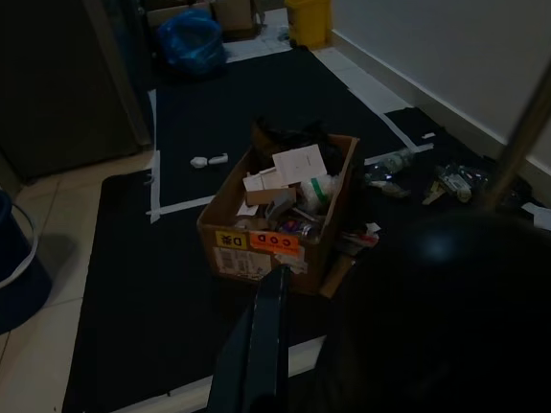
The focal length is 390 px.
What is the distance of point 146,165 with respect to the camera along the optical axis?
1.503m

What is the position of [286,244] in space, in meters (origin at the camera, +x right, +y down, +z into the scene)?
(0.024, 0.087, 0.882)

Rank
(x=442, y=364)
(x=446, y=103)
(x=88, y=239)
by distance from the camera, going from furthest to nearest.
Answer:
(x=446, y=103)
(x=88, y=239)
(x=442, y=364)

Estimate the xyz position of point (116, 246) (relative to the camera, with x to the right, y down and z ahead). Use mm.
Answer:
(-473, 120, 1164)

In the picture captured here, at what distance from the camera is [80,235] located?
4.044 ft

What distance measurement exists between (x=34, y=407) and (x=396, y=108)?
1555 millimetres

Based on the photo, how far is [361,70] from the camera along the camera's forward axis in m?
2.003

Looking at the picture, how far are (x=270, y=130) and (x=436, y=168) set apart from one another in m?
0.556

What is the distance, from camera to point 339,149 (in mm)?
1153

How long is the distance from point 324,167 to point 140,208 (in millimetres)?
631

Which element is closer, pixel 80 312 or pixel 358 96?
pixel 80 312

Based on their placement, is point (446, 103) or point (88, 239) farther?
point (446, 103)

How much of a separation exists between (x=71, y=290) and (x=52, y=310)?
66mm

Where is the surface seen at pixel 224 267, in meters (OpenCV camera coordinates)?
(-0.130, 0.157, 0.998)

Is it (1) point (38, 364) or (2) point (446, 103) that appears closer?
(1) point (38, 364)

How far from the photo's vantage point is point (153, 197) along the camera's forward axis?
4.381ft

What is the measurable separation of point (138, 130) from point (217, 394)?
1567 mm

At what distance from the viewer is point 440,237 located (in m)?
0.083

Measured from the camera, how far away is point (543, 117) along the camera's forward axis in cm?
33.9

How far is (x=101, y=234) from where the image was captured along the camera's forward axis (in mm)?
1218

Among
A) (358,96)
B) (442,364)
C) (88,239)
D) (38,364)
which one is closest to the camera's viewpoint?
(442,364)

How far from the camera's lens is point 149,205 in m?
1.304

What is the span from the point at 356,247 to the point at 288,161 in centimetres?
30.3
